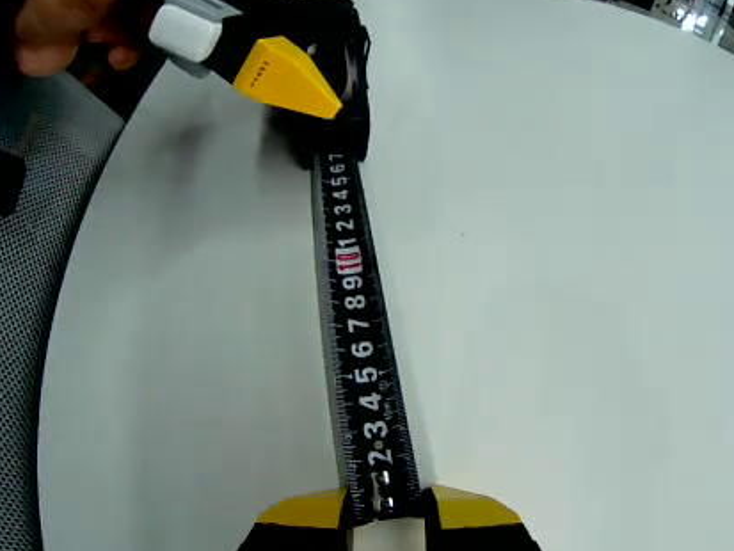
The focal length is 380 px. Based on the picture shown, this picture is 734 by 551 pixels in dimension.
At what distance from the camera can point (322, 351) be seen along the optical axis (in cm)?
14.9

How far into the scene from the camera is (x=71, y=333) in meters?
0.166

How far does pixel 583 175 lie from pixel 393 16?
0.916 feet

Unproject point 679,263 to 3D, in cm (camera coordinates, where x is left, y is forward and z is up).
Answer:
(-17.7, 16.1, 1.2)

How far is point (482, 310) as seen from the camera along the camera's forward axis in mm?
155

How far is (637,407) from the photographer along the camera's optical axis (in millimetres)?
125

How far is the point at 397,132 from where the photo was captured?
0.221 m

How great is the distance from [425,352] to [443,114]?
0.162 metres

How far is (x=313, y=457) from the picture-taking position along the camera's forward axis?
128 mm

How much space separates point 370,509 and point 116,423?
0.408ft

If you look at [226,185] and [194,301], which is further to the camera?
[226,185]

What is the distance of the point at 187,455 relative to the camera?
13.0 centimetres

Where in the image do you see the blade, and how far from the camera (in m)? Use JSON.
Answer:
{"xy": [356, 322], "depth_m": 0.140}

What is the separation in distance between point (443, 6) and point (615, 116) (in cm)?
25.2

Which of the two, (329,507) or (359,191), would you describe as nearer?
(329,507)

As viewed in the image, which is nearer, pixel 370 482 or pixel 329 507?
pixel 329 507

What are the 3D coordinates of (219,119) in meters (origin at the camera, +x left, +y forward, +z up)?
(0.109, 0.250, 0.118)

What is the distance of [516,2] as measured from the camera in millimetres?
380
